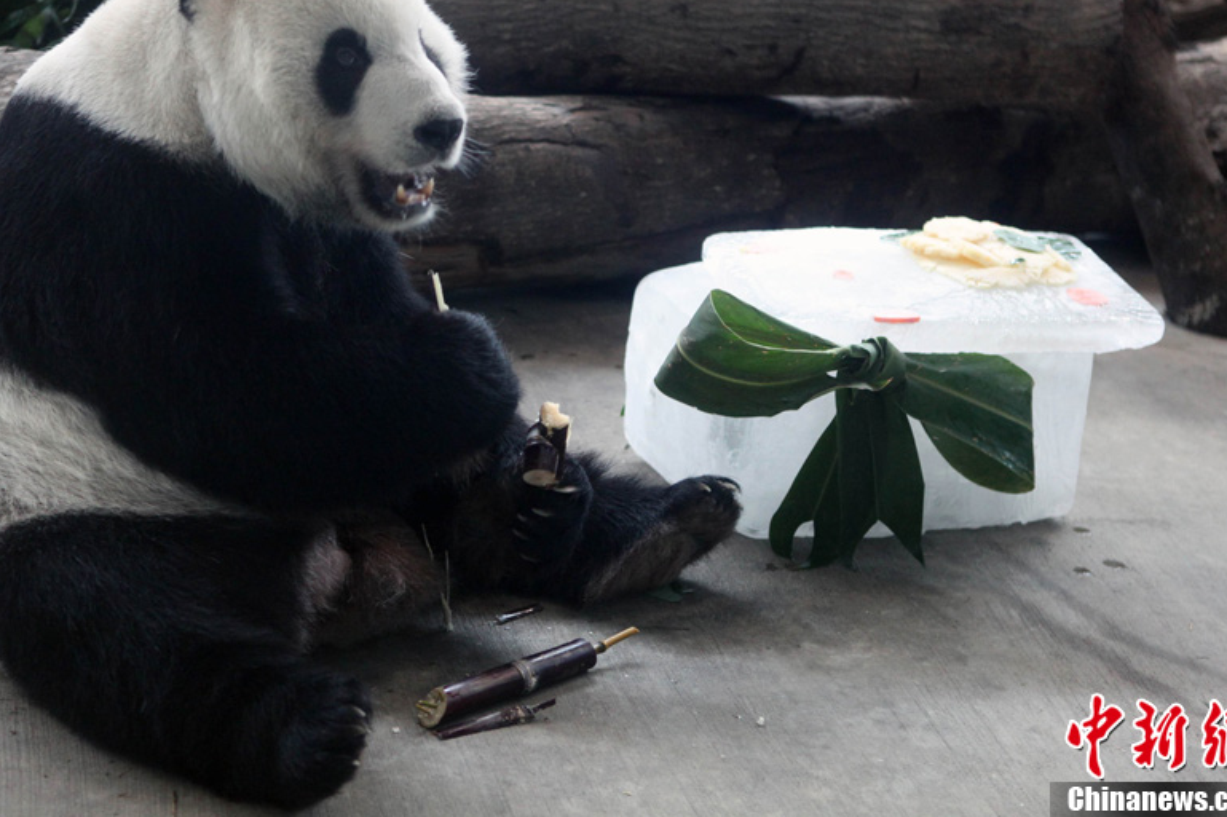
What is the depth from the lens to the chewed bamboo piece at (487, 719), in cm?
222.5
